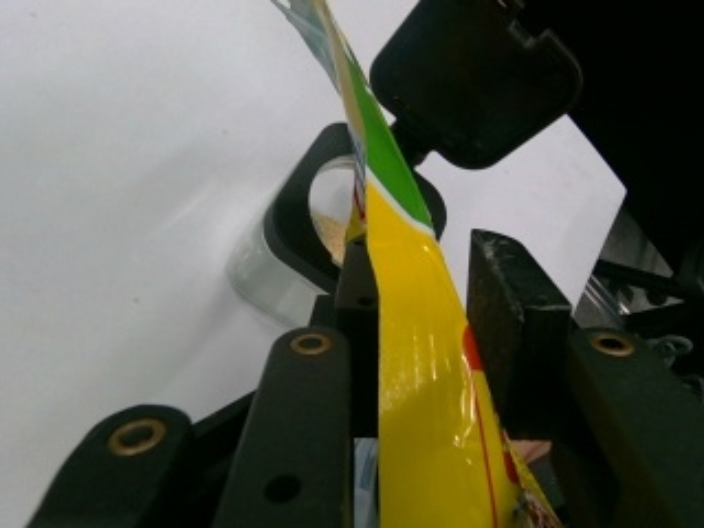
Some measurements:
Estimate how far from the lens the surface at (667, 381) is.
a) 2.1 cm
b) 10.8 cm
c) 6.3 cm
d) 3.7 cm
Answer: c
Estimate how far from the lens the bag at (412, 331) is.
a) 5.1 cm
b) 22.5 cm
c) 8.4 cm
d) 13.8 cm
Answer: c
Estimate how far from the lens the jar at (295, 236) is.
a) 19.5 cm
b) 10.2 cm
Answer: a
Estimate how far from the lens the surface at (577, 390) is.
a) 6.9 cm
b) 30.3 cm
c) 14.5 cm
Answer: a
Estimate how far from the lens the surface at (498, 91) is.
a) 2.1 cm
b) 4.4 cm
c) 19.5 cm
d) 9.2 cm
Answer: c
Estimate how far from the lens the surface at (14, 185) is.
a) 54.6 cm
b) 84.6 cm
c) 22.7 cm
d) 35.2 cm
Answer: c
